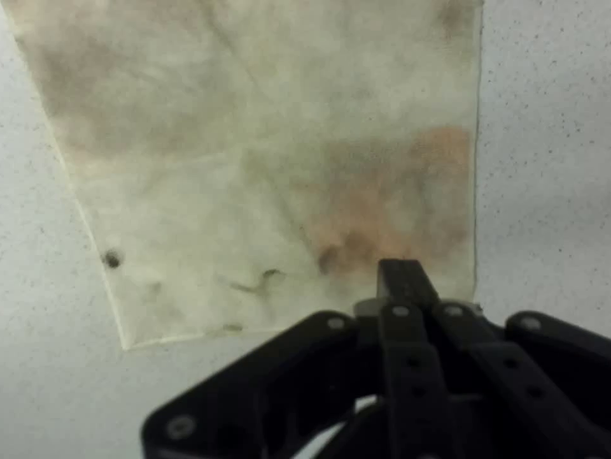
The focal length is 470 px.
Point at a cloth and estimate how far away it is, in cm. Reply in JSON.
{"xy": [262, 120], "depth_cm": 31.9}
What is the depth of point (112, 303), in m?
0.389
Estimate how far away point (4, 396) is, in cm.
43.8
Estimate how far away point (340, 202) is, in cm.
33.8
